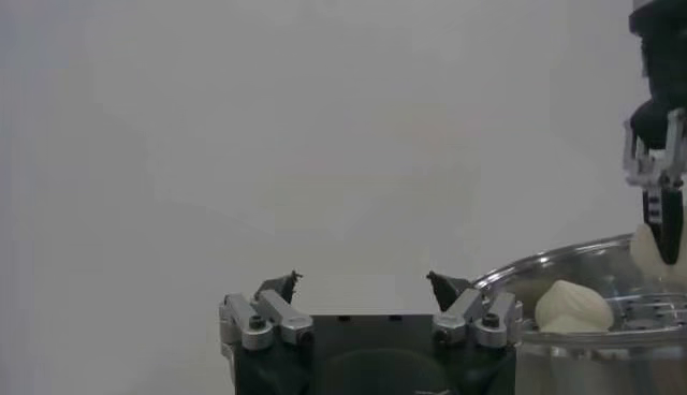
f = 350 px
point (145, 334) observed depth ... 0.598 m
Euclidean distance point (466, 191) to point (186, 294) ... 0.513 m
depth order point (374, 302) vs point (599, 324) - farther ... point (374, 302)
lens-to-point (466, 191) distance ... 0.611 m
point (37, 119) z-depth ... 0.582 m
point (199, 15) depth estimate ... 0.604 m
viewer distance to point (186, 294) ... 0.600 m
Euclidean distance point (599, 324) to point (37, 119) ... 0.850 m
